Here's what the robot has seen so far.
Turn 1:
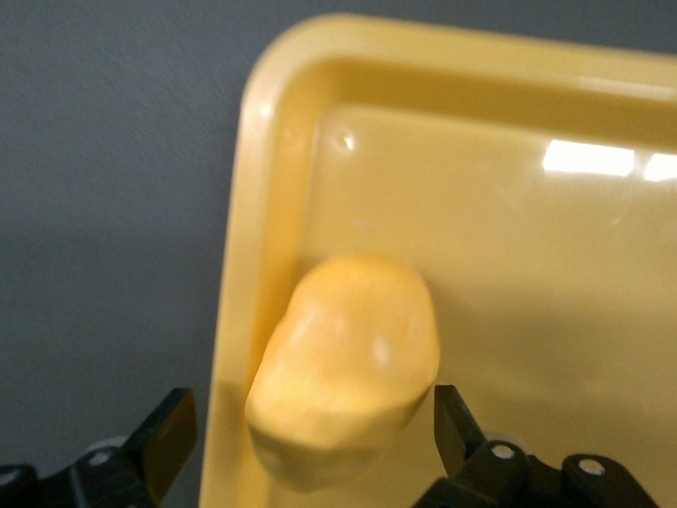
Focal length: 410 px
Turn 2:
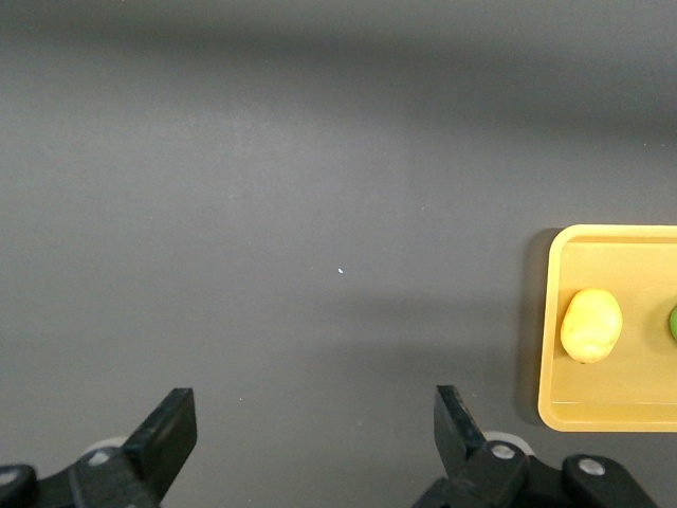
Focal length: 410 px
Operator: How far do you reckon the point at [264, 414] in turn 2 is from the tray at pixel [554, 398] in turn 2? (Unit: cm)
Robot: Straight line: 38.4 cm.
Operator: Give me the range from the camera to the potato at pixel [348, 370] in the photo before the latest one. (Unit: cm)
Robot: 14.1 cm from the camera.
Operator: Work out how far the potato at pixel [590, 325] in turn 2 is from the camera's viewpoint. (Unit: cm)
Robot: Roughly 48.3 cm from the viewpoint.
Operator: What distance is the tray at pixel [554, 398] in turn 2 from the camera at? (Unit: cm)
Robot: It's roughly 54.0 cm from the lens.
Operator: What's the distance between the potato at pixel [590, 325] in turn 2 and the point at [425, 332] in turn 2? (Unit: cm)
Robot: They're about 19.3 cm apart.
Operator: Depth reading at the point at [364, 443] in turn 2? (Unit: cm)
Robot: Looks like 54.1 cm.
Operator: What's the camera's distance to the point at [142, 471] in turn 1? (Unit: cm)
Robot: The depth is 11.2 cm.
